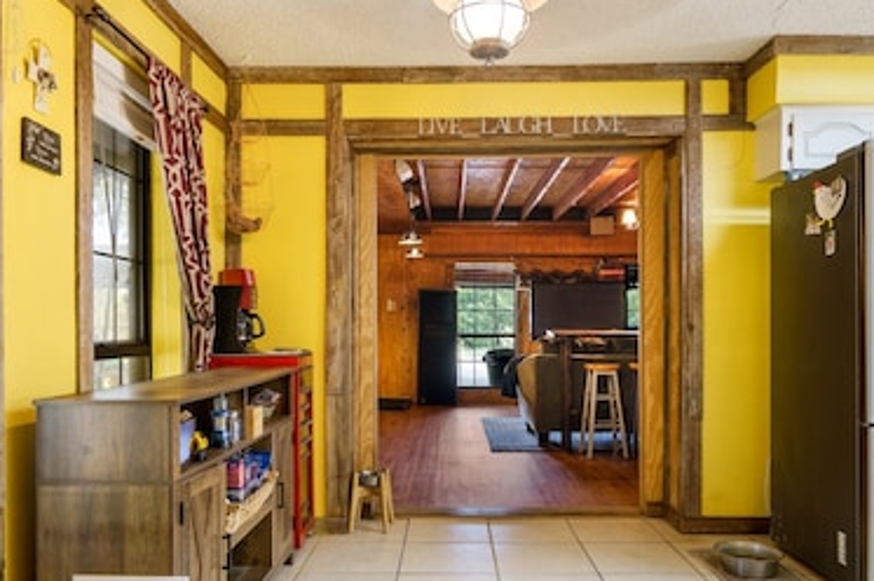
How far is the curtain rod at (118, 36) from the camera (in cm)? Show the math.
Edges: (88, 10), (151, 57)
Actual size ~ 30.1 cm
Size in the image = sqrt((151 - 88)**2 + (57 - 10)**2) = 79 px
Focal length ~ 660 px
Distance from the camera = focal length * actual size / size in the image = 660 * 30.1 / 79 = 251.5 cm
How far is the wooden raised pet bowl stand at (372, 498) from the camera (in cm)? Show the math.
Edges: (384, 467), (385, 531)
Actual size ~ 37.7 cm
Size in the image = sqrt((385 - 384)**2 + (531 - 467)**2) = 64 px
Distance from the camera = focal length * actual size / size in the image = 660 * 37.7 / 64 = 388.8 cm
